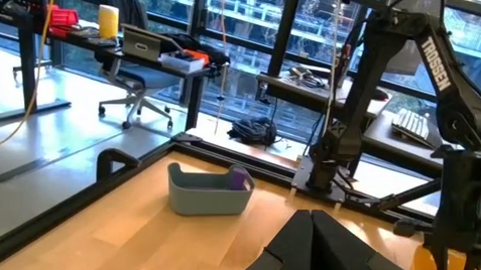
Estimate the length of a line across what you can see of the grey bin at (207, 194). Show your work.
True size ~ 15.3 cm
Opposite edges: (169, 188), (253, 188)
Apparent size = 253 - 169 = 84 px
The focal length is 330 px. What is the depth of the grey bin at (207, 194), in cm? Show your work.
Distance = focal length * true size / apparent size = 330 * 15.3 / 84 = 60.1 cm
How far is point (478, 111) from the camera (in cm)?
49.2
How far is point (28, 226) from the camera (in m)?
0.440
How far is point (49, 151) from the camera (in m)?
2.207
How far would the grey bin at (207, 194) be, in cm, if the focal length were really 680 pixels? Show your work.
Distance = focal length * true size / apparent size = 680 * 15.3 / 84 = 123.9 cm
